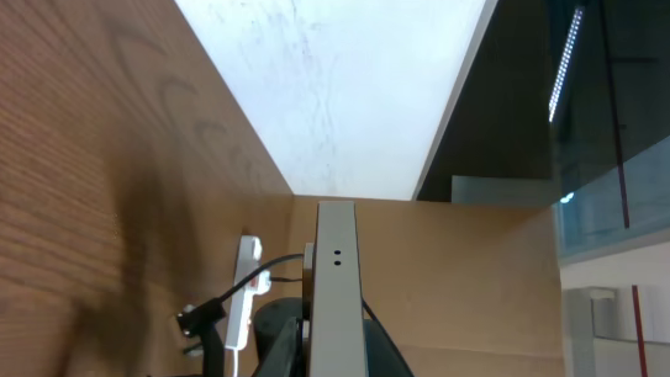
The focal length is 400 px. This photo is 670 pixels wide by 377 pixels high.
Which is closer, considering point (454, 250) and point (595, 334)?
point (454, 250)

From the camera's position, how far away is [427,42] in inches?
20.11

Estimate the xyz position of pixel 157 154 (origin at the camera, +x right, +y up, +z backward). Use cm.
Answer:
(-20.1, 3.8, -45.9)

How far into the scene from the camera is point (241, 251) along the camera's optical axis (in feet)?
2.48

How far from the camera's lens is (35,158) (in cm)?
29.6

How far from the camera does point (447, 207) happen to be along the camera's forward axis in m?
1.17

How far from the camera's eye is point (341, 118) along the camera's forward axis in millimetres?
730

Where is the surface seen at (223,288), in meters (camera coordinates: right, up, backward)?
(-0.191, -0.174, -0.691)

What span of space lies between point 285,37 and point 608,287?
314.5 centimetres

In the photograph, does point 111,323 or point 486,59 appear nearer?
point 111,323

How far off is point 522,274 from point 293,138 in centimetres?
72.1

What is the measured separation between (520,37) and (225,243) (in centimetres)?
56.8

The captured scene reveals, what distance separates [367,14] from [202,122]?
26.9 cm

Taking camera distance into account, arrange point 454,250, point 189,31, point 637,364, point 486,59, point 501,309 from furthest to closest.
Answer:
point 637,364 → point 454,250 → point 501,309 → point 486,59 → point 189,31

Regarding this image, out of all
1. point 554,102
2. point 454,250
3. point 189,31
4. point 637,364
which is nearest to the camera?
point 189,31

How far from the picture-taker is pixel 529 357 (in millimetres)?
983

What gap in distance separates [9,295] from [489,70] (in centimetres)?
67.3

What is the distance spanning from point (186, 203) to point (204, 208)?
5.5 cm

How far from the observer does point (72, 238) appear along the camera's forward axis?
335 mm

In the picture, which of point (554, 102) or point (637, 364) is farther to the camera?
point (637, 364)

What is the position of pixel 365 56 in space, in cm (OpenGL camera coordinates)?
(4.2, 18.0, -54.7)

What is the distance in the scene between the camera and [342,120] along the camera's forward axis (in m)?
0.73

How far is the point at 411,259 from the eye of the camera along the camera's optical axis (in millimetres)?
1126
